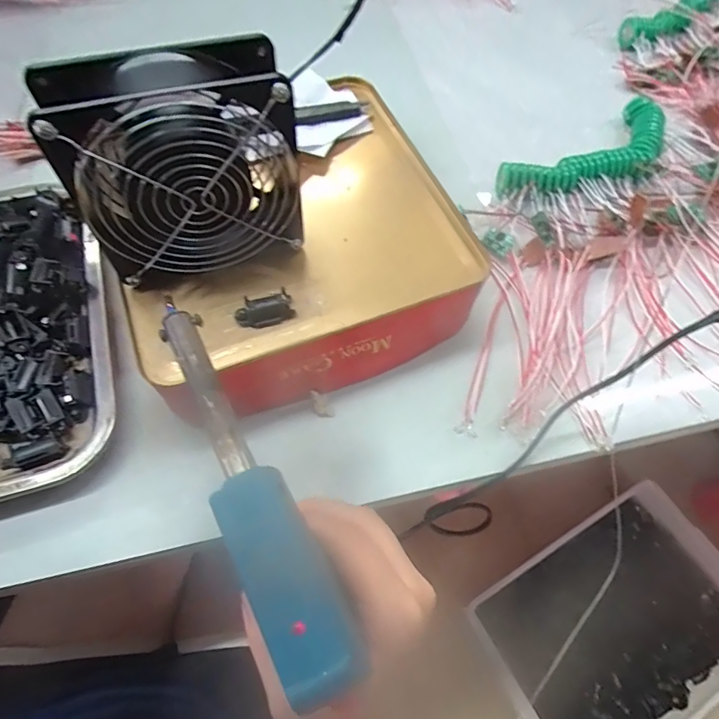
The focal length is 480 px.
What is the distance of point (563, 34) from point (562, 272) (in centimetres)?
37.8

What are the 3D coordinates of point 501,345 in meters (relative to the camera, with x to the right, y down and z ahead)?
(0.110, -0.011, 0.370)

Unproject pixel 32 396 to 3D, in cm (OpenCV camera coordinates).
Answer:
(-21.8, 2.5, 31.8)

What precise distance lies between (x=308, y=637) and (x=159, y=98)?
0.757 feet

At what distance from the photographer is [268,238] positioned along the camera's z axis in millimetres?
307

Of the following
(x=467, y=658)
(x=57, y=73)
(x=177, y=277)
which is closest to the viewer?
(x=57, y=73)

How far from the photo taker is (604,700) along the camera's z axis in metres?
0.881

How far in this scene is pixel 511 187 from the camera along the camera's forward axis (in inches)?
16.99

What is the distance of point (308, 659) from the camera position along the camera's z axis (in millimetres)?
160

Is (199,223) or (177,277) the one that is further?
(177,277)

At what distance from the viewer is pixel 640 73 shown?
536 millimetres

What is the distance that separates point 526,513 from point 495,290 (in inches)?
26.14

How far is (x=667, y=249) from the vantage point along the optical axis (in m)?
0.420

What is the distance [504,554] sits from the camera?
90.7 centimetres

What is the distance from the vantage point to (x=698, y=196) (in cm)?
44.4

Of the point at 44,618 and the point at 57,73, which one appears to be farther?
the point at 44,618

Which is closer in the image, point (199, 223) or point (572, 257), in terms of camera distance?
point (199, 223)

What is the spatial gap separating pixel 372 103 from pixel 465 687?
94.9 cm

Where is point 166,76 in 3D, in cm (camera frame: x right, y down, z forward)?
(-8.7, -12.7, 21.4)

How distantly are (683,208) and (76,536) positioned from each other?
54.0 cm

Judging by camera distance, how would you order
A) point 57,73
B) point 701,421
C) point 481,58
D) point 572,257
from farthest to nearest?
1. point 481,58
2. point 572,257
3. point 701,421
4. point 57,73

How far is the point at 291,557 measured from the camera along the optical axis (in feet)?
0.566
